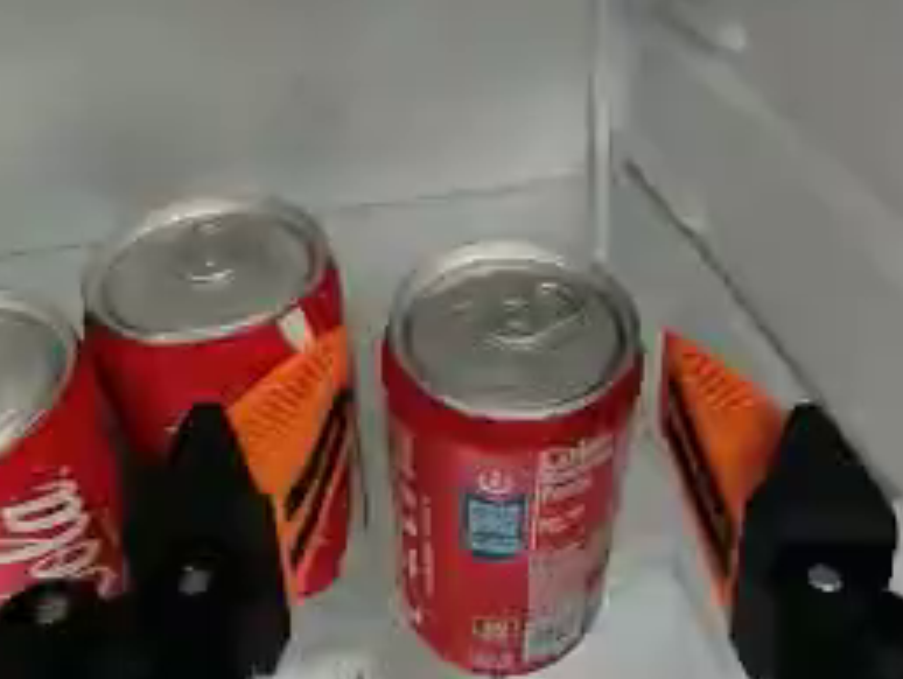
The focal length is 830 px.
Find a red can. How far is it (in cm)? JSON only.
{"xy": [516, 344], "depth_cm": 17.6}
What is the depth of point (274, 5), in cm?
35.0
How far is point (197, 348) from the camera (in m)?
0.179
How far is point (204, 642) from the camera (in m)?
0.112
